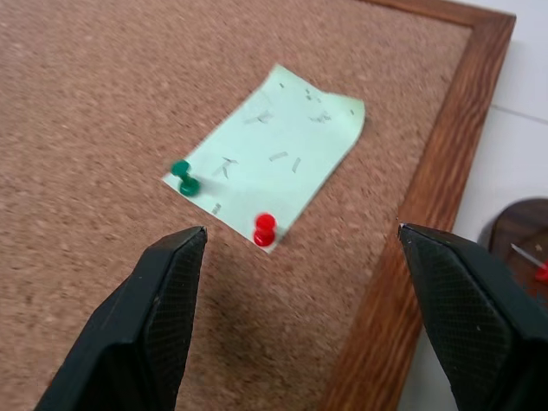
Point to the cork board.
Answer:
[434, 171]

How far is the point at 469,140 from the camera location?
0.13m

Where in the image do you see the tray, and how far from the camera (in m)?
[514, 225], 0.117 m

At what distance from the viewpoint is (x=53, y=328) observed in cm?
10.0

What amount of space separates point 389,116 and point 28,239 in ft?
0.47

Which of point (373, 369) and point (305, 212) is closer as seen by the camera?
point (373, 369)

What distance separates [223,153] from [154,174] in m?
0.03

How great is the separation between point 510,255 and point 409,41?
11.5 cm

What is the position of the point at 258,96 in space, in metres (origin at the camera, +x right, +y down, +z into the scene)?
(-0.007, -0.048, 0.148)

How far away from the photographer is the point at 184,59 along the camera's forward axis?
0.16 m

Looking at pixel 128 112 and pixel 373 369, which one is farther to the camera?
pixel 128 112

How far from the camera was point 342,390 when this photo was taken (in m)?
0.09

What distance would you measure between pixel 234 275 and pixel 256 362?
0.088 feet

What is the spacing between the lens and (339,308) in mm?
102

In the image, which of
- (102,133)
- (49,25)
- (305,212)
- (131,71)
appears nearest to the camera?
(305,212)

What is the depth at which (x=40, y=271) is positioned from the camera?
0.11m

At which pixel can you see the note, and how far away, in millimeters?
(274, 163), 130 millimeters

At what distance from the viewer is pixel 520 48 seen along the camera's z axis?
7.26 inches

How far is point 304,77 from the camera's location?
156 millimetres

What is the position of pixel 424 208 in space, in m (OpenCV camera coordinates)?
(0.052, 0.001, 0.118)
